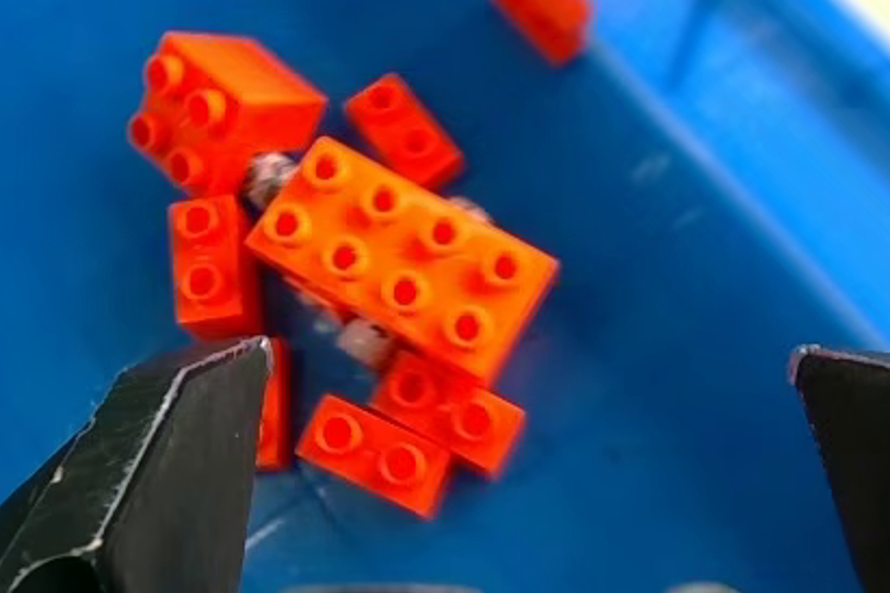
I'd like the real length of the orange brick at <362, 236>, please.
62 millimetres
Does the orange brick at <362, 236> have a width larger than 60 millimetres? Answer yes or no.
no
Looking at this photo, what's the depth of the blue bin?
210 millimetres
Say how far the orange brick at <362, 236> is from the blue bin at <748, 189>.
96 millimetres
